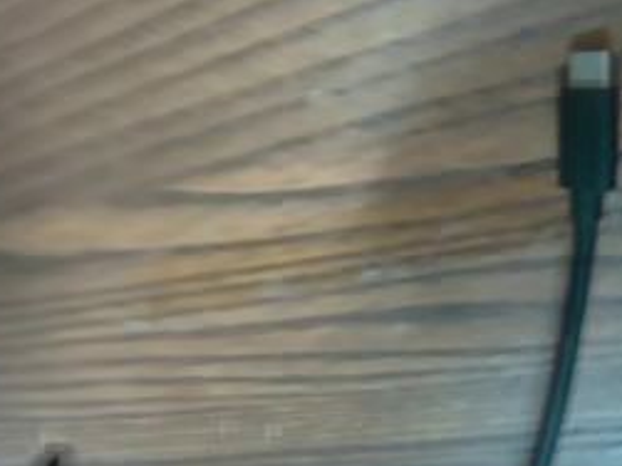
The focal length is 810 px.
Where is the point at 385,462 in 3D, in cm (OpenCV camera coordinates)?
(1.9, 5.7, 20.0)

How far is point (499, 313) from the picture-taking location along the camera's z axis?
0.578ft

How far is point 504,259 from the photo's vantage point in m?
0.172

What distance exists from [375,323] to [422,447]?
0.034 meters

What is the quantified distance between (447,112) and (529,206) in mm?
26

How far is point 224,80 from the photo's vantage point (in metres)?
0.186

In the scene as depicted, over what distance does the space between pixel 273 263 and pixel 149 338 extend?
4.4cm

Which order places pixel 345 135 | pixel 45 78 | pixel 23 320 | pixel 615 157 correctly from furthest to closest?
pixel 23 320, pixel 45 78, pixel 345 135, pixel 615 157

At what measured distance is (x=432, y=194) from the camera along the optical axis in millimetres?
174

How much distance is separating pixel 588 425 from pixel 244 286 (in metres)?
0.088

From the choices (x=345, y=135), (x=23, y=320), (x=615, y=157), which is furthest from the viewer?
(x=23, y=320)

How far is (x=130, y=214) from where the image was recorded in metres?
0.208

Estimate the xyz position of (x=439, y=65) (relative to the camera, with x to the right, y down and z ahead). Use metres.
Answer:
(0.027, -0.035, 0.165)

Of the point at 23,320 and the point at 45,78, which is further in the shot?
the point at 23,320

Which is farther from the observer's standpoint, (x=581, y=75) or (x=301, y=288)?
(x=301, y=288)

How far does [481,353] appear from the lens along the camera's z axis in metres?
0.181

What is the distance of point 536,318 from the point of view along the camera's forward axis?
17.3 centimetres

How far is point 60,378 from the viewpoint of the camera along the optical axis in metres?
0.234

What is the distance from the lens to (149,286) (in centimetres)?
21.2

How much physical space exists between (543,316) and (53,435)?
0.483ft

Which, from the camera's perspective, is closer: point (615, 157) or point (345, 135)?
point (615, 157)

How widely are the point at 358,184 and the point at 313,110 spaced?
0.019 m

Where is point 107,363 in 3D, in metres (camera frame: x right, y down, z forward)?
(-0.053, 0.035, 0.226)
